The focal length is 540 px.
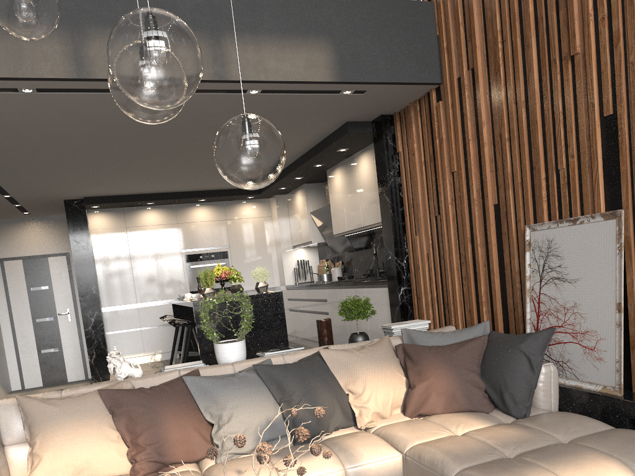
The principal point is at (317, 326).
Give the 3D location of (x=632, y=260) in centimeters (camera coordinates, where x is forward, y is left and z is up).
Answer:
(288, -167, 35)

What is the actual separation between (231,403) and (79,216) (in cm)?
555

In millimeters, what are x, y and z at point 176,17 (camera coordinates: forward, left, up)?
(1348, 350, 767)

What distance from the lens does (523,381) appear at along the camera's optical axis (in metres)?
3.08

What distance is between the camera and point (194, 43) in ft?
4.48

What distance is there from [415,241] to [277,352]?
6.11ft

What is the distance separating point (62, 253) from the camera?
8.58 m

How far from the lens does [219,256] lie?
8391 mm

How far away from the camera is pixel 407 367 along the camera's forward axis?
341 cm

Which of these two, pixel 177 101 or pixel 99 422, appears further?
pixel 99 422

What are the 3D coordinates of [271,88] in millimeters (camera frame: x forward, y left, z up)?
(3907, 328, 1710)

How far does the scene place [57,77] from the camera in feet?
10.8

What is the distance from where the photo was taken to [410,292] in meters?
5.10

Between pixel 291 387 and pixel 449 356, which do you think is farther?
pixel 449 356

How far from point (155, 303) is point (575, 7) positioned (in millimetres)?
6555

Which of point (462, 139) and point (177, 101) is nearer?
point (177, 101)

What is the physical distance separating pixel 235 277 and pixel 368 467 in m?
3.13

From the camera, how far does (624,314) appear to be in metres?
2.99

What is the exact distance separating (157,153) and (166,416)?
345cm

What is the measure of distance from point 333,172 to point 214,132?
2033 millimetres

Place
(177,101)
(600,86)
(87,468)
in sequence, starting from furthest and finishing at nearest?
(600,86)
(87,468)
(177,101)

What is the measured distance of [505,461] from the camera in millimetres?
2393

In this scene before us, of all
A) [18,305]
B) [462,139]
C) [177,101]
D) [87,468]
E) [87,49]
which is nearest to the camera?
[177,101]
